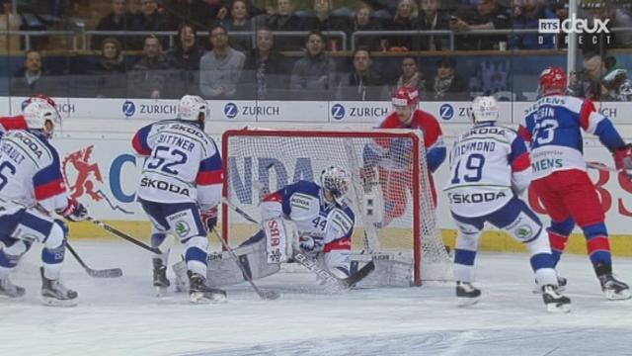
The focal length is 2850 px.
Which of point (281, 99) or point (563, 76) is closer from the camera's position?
point (563, 76)

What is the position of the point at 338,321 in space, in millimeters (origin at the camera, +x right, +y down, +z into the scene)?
(107, 693, 13727)

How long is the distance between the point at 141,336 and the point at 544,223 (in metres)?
5.86

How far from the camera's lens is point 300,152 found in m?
16.9

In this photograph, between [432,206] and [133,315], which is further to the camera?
[432,206]

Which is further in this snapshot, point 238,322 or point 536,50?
point 536,50

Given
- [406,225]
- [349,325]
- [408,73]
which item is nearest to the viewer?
[349,325]

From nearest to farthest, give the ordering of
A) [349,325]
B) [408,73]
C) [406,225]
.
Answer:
[349,325]
[406,225]
[408,73]

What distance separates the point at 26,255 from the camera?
1833 centimetres

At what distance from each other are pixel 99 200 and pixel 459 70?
2.67 meters

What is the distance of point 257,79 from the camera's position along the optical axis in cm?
2031

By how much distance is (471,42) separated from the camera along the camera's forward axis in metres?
19.5

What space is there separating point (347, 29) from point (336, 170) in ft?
15.5

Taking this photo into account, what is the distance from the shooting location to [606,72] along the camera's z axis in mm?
18812

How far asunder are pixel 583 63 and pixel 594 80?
0.17 meters

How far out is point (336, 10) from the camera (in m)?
20.1

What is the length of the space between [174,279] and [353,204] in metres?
1.13

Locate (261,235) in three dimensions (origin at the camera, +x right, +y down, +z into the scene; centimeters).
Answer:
(-30, 32, 1555)

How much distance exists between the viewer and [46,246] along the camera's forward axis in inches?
575

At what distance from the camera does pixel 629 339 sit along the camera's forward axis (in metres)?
12.8

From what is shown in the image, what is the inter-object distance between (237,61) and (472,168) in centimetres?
644

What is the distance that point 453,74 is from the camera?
19531 millimetres

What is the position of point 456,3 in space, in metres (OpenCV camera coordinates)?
(0.97, -1.21, 19.67)
